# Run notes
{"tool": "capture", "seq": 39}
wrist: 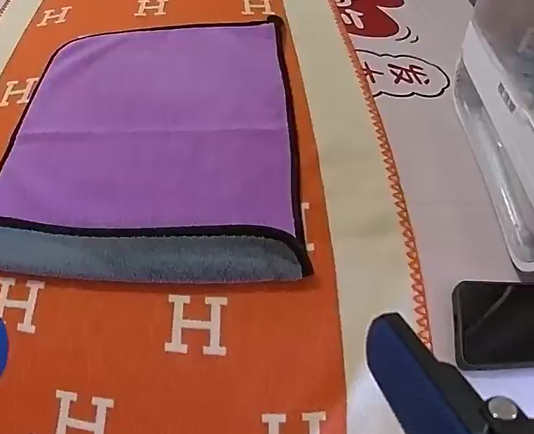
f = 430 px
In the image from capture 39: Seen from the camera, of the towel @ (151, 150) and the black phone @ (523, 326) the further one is the towel.
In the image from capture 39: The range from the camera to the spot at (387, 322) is 109 mm.
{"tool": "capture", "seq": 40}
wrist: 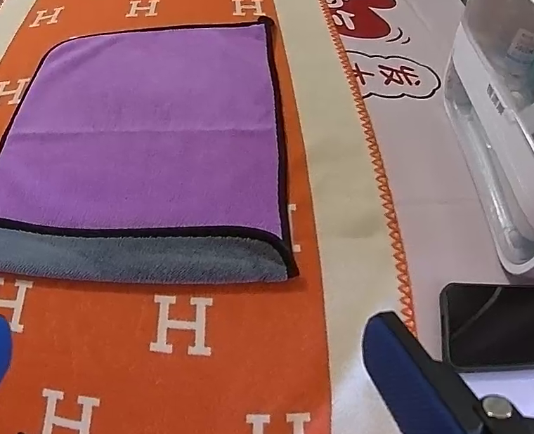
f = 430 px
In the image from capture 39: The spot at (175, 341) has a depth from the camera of 304 mm.
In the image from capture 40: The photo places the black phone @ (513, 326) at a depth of 320 mm.
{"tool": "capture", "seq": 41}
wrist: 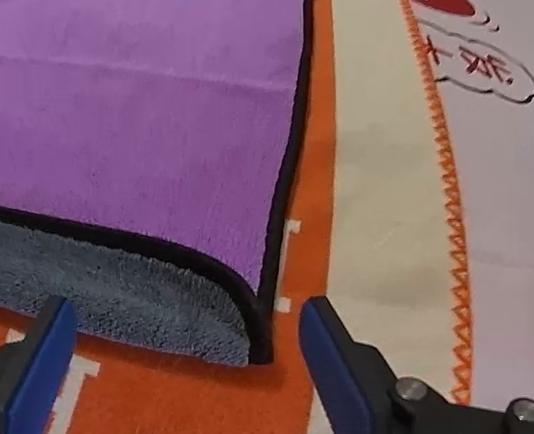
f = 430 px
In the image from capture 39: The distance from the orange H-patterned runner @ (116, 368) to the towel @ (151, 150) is 205 mm.
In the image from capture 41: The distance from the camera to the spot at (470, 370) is 177 mm.
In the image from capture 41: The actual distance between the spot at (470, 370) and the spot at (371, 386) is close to 126 mm.
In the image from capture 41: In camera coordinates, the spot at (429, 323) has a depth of 188 mm.
